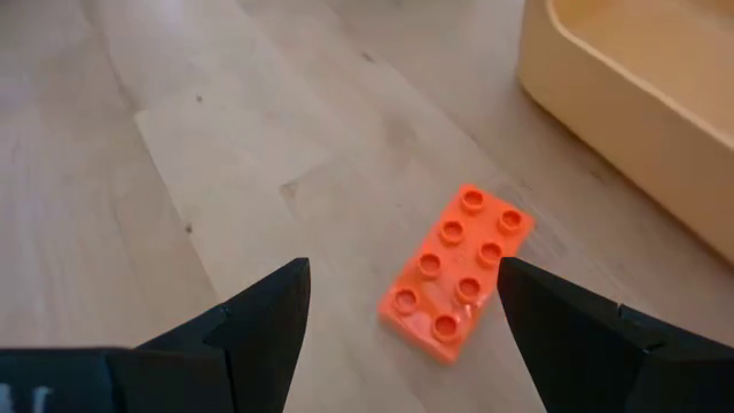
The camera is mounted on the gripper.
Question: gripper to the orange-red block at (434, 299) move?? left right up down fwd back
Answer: The displacement from the fingertips to the orange-red block at (434, 299) in the end-effector frame is 1.2 cm right, 2.1 cm down and 1.6 cm forward.

